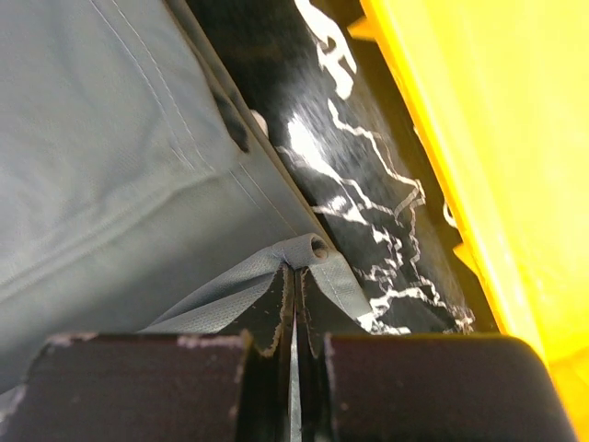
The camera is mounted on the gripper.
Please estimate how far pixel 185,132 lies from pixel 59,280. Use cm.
around 10.5 centimetres
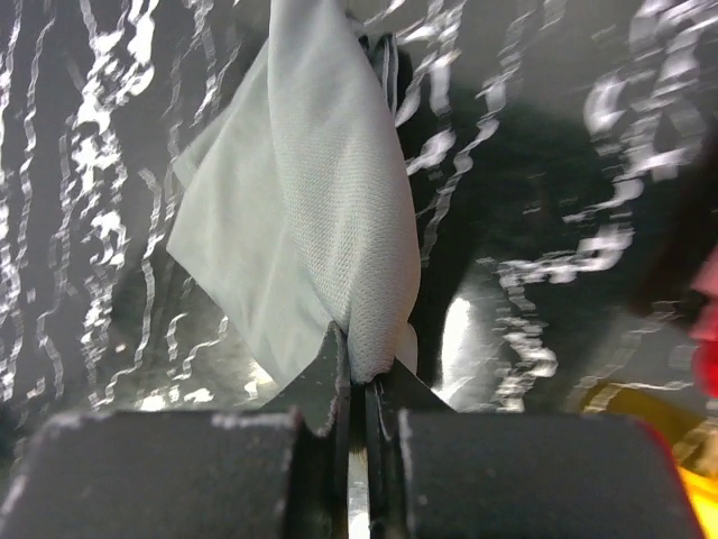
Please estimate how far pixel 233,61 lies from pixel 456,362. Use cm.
around 24.0 centimetres
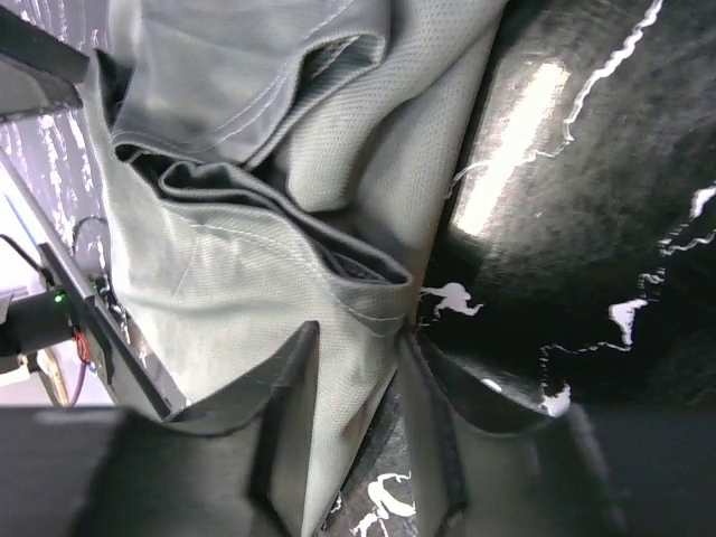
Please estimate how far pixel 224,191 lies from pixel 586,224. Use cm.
around 12.3 centimetres
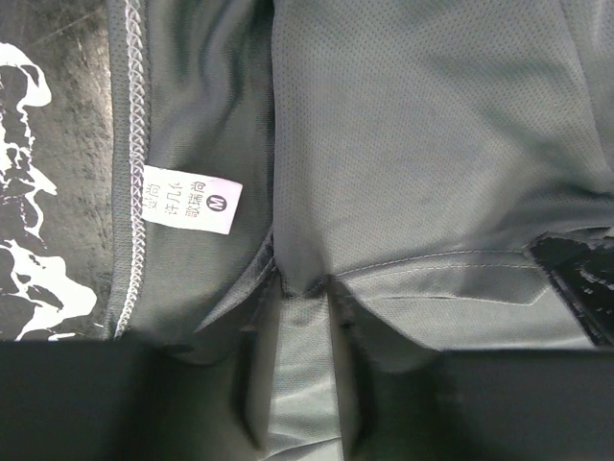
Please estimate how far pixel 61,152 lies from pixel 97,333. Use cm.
around 8.1 centimetres
